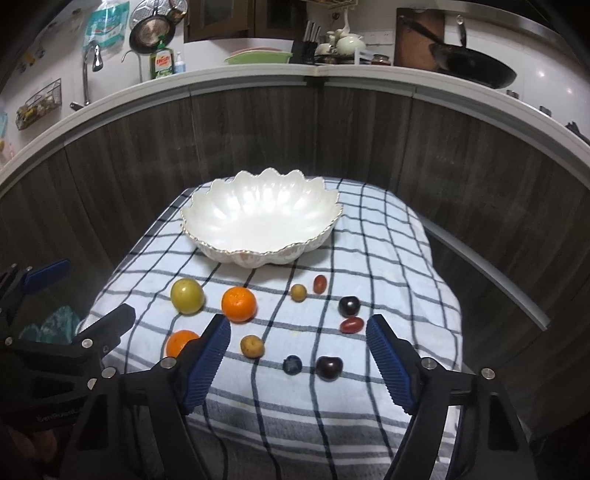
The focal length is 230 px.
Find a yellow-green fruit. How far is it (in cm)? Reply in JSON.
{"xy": [187, 295], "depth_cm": 26.4}
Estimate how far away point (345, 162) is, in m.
0.721
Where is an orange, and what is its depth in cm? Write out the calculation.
Position in the image: (238, 302)
Endpoints: (238, 286), (238, 322)
Apparent span = 322 - 286 = 36 px
Actual span ≈ 4.5 cm
Depth = focal length * actual span / apparent span = 230 * 4.5 / 36 = 28.8 cm
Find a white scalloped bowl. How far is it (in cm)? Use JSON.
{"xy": [250, 220], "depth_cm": 44.3}
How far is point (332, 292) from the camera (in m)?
0.315
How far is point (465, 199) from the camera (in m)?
0.421
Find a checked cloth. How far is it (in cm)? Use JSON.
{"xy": [263, 424], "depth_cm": 18.0}
